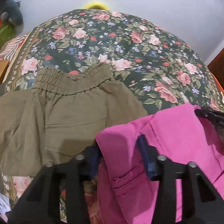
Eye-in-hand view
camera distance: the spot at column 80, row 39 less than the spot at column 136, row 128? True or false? False.
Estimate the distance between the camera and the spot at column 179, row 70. 27.5 cm.
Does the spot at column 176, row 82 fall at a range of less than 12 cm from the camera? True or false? False.
